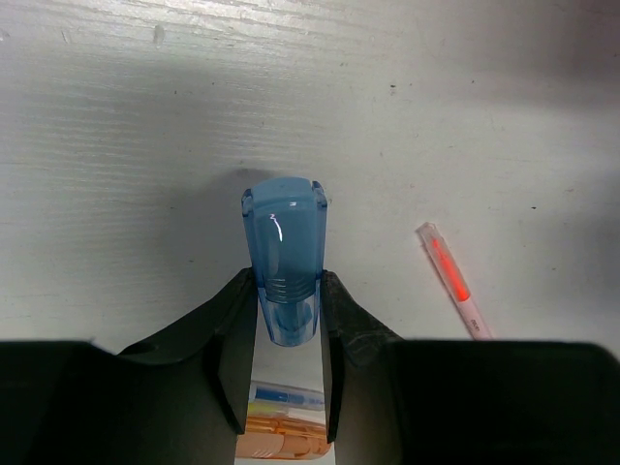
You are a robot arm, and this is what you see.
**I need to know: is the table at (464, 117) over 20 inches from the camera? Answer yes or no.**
no

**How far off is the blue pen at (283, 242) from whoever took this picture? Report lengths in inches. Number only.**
4.8

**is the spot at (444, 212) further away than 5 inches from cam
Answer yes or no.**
yes

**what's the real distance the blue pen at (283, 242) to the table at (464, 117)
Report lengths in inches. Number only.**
4.3

